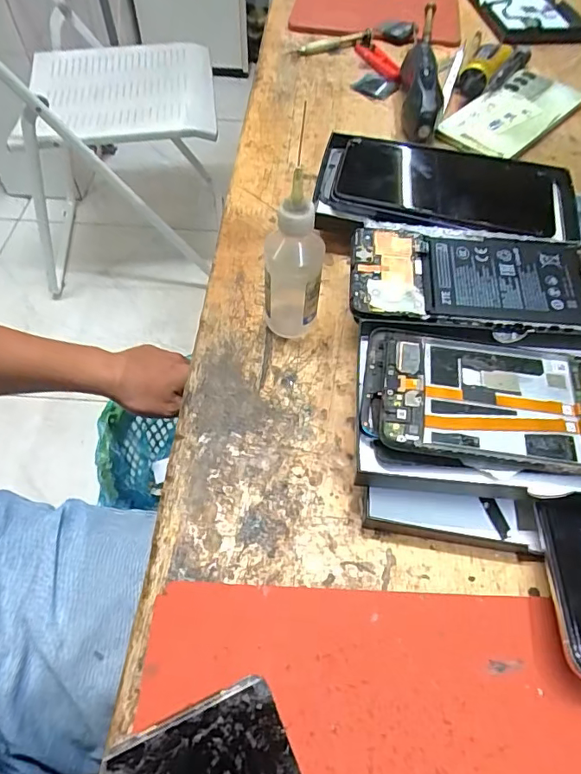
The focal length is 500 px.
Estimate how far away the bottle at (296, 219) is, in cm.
28.7
